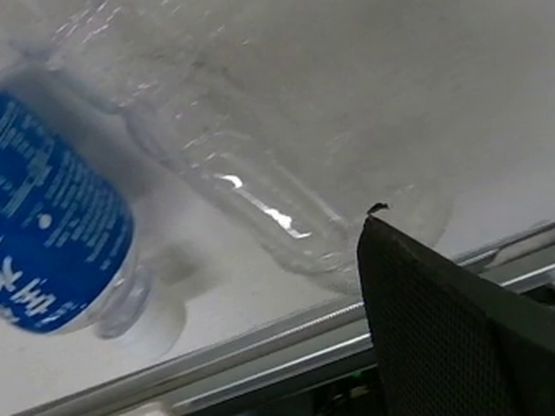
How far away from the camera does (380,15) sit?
0.214 m

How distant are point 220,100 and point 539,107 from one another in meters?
0.114

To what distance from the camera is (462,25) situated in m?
0.218

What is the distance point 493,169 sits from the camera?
25.6 centimetres

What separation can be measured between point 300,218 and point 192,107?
0.068 m

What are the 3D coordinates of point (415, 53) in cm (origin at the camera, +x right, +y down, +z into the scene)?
(4.6, -5.3, 22.3)

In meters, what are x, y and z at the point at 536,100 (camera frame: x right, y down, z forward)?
(0.091, -0.038, 0.238)

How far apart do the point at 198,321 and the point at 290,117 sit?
119 millimetres

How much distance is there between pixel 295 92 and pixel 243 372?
162 mm

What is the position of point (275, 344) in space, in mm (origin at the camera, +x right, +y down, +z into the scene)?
(-2, 66, 319)

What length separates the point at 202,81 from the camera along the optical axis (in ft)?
0.739

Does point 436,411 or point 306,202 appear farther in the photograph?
point 306,202

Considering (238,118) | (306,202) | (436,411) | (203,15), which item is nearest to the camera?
(436,411)

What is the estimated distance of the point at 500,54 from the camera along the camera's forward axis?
22.6 cm

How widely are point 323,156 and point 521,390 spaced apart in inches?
6.84

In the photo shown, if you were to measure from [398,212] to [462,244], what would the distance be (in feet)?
0.111

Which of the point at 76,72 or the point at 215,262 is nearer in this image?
the point at 76,72

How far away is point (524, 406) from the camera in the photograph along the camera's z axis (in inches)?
3.12

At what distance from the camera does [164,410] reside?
34.6 centimetres

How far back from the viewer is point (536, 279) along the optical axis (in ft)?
0.954

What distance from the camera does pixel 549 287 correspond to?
0.293 meters

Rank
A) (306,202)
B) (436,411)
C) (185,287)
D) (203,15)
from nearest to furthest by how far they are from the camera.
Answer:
(436,411), (203,15), (306,202), (185,287)

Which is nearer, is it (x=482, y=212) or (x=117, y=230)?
(x=117, y=230)
